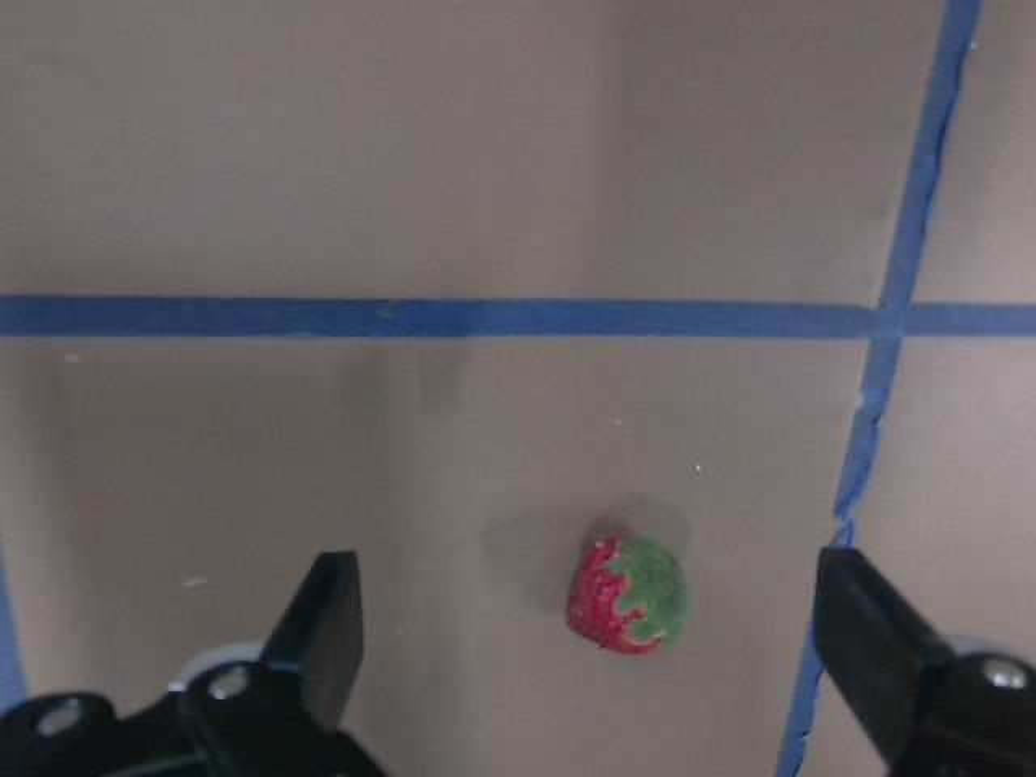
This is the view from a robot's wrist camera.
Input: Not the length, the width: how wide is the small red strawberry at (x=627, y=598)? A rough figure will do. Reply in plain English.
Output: My estimate is 3 cm.
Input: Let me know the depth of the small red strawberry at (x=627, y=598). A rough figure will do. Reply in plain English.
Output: The depth is 19 cm.
